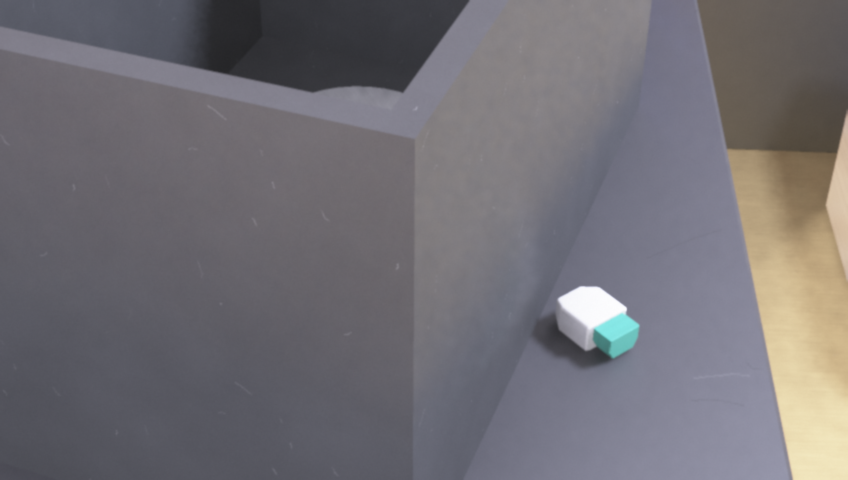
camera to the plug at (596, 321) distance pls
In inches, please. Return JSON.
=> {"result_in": 20.9}
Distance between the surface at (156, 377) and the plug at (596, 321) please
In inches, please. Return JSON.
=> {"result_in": 6.9}
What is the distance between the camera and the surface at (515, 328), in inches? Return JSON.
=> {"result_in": 20.2}
